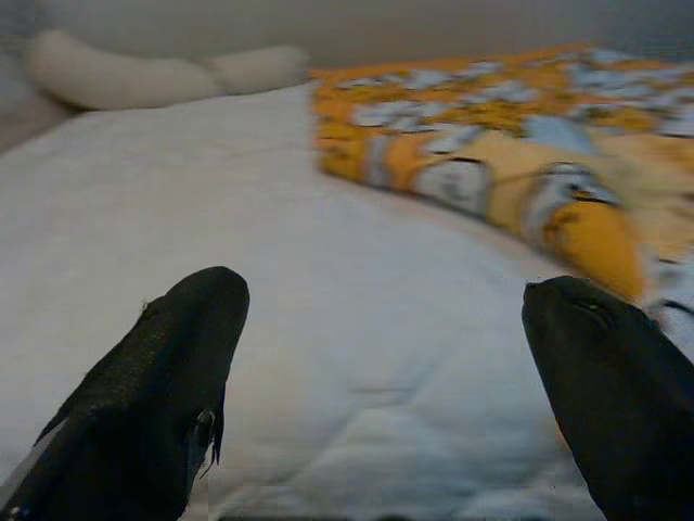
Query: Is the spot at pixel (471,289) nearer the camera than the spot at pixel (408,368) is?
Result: no
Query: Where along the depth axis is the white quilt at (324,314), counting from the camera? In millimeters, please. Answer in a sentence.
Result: The z-distance from the camera to the white quilt at (324,314) is 425 mm.
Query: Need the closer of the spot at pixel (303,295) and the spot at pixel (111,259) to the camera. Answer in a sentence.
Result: Looking at the spot at pixel (303,295) and the spot at pixel (111,259), what sits nearer the lens is the spot at pixel (303,295).
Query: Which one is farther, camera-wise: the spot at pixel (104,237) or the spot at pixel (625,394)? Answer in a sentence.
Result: Measured from the camera, the farther of the spot at pixel (104,237) and the spot at pixel (625,394) is the spot at pixel (104,237).
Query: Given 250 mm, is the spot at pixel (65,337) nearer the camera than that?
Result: no
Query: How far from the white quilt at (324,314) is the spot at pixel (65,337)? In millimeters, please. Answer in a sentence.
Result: A straight line from the spot at pixel (65,337) to the white quilt at (324,314) would be 258 mm long.
